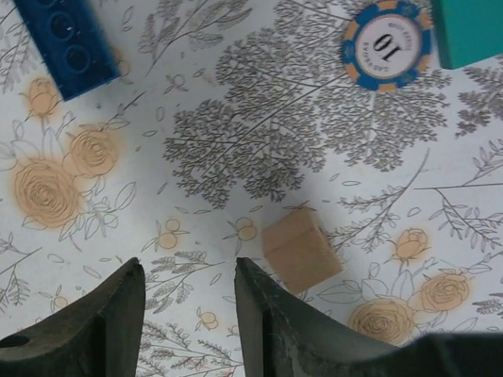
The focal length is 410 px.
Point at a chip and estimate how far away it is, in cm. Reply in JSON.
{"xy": [389, 33], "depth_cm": 18.9}
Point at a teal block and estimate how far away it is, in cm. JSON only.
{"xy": [469, 7], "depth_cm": 17.2}
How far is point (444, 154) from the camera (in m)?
0.209
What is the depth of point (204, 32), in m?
0.199
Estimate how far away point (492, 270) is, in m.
0.231
